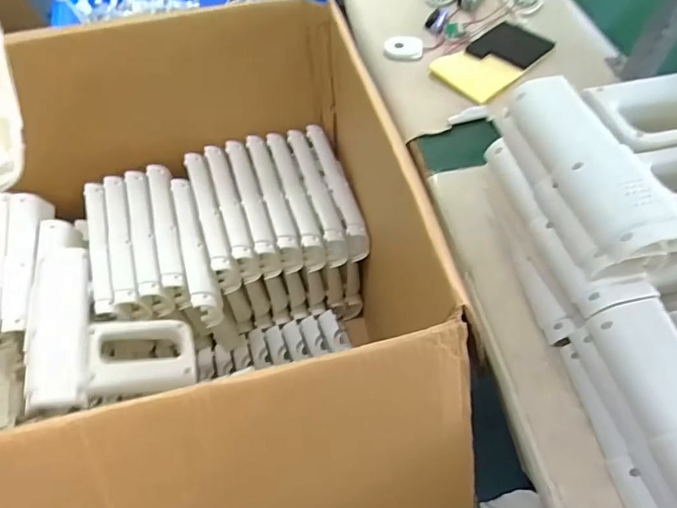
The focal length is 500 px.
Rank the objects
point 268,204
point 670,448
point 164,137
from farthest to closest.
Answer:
point 164,137
point 268,204
point 670,448

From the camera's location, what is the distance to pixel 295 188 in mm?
692

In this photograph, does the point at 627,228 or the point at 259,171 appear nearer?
the point at 627,228

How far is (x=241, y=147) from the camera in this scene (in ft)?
2.40

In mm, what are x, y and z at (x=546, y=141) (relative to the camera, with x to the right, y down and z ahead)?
(188, -102, 454)

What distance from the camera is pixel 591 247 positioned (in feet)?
1.37

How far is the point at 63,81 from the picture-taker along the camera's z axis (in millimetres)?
677

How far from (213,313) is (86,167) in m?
0.31

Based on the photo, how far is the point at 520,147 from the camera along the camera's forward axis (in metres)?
0.49

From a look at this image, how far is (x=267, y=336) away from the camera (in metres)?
0.78

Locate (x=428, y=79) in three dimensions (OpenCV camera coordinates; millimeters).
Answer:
(129, -250, 716)

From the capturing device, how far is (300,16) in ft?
2.01

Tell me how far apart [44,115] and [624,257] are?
0.72 meters

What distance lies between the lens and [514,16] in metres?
0.77

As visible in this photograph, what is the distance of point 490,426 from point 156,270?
1.460 feet

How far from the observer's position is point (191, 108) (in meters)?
0.76

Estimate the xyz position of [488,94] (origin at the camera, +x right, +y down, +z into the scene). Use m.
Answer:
(0.202, -0.214, 0.672)

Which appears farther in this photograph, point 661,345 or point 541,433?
point 541,433

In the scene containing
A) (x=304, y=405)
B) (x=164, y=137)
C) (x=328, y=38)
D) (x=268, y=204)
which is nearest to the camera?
(x=304, y=405)

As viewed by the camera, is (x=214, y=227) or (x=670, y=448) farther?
(x=214, y=227)

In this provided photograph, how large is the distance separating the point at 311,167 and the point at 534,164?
0.33 meters

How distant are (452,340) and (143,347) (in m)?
0.57

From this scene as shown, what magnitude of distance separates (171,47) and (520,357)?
1.936 ft
